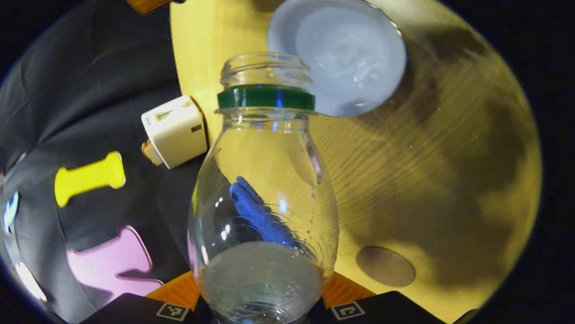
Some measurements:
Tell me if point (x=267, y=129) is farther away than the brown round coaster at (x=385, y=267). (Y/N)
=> N
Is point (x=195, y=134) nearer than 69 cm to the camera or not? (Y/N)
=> Y
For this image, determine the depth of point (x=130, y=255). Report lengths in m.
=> 0.289 m
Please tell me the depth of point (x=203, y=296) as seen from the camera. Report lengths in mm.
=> 61 mm
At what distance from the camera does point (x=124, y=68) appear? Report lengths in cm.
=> 41.4 cm
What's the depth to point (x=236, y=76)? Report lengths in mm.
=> 68 mm
